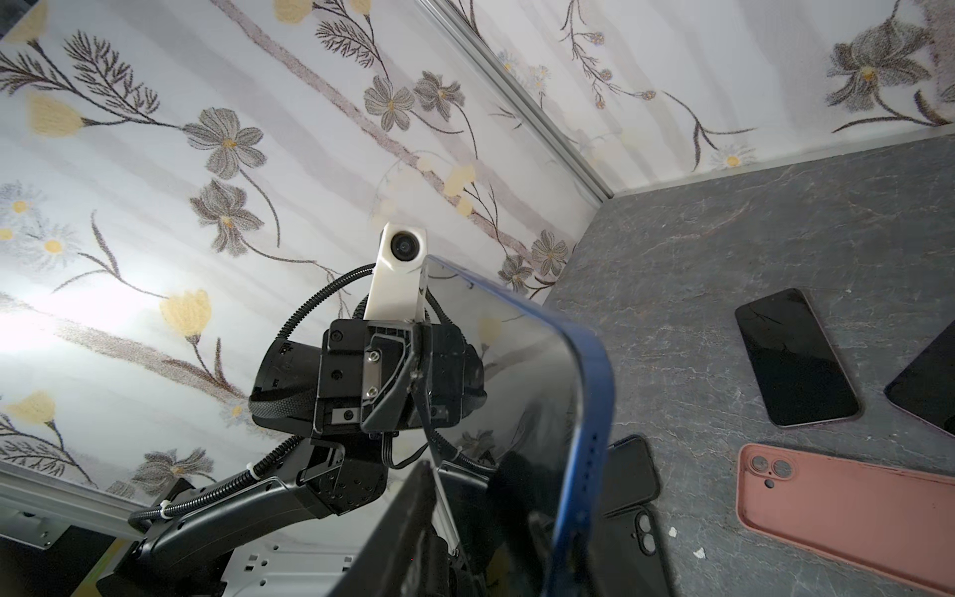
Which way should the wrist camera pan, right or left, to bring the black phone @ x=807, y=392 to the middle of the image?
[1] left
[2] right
[2] right
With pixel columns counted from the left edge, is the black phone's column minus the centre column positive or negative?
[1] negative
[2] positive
[2] positive
